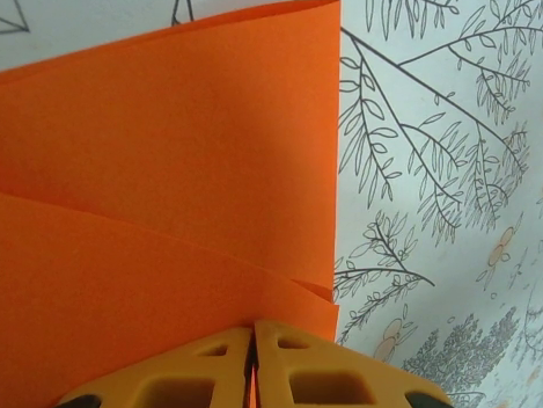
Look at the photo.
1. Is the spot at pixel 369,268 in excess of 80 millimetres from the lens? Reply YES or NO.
YES
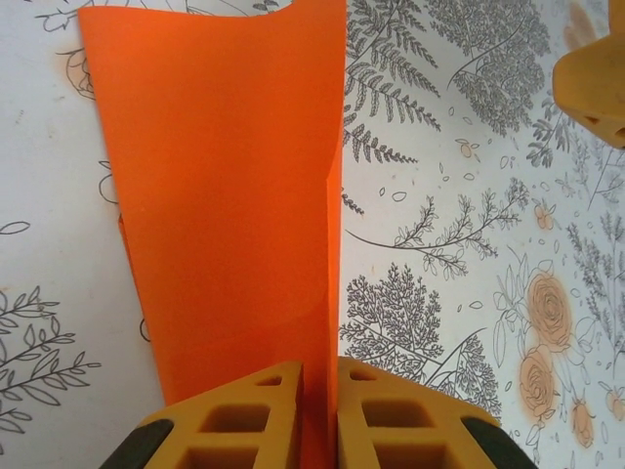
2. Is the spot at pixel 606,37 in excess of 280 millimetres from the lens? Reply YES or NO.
NO
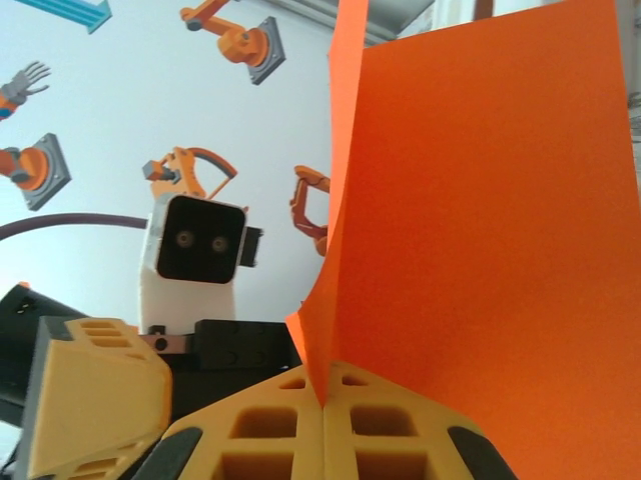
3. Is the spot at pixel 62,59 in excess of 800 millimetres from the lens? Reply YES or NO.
NO
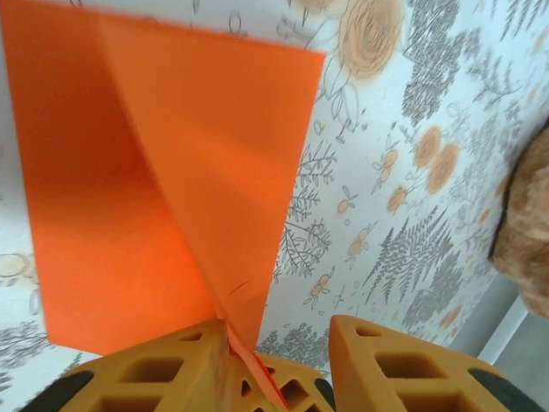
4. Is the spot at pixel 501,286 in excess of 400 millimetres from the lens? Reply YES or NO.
YES
